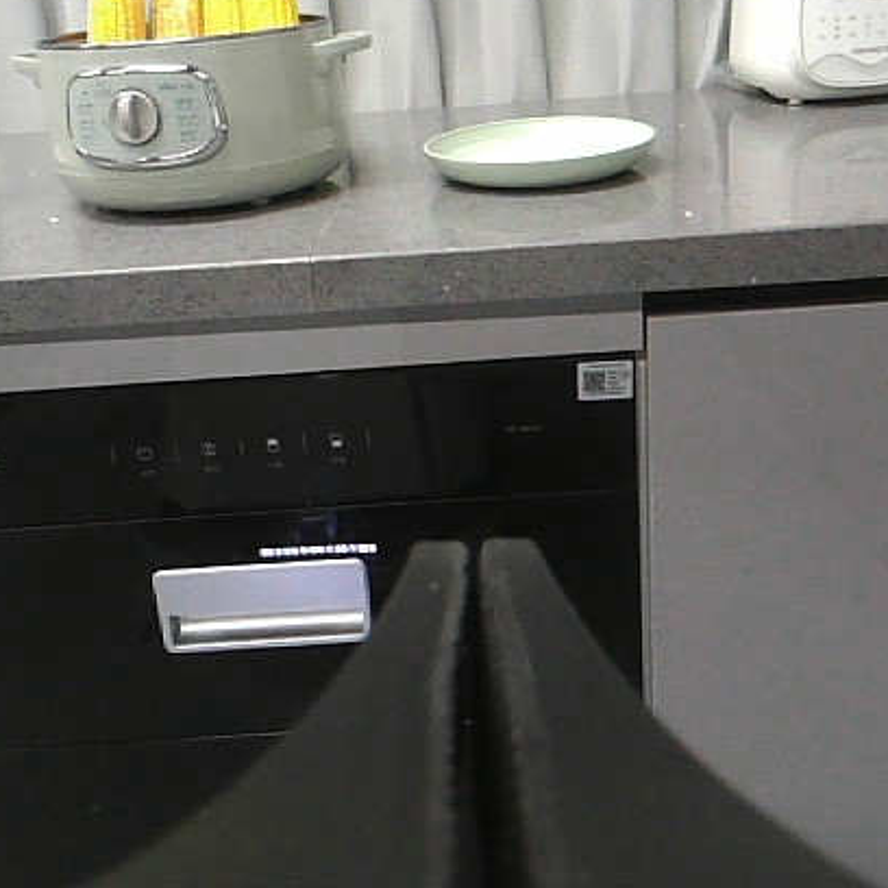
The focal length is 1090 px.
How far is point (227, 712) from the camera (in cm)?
89.7
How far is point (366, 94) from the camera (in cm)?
134.3
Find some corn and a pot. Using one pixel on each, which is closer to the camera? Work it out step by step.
Corn: pixel (116, 14), depth ≈ 92.2 cm
Pot: pixel (194, 122), depth ≈ 81.0 cm
Comparison: 81.0 < 92.2
Closer to the camera: pot
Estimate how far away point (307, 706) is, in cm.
89.4
